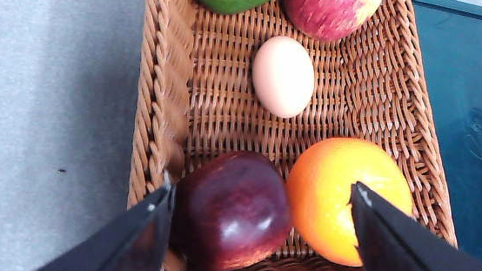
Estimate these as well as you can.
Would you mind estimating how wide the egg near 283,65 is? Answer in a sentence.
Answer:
It's about 43 mm across.
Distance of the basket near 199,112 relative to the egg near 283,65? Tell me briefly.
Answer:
Straight line: 66 mm.
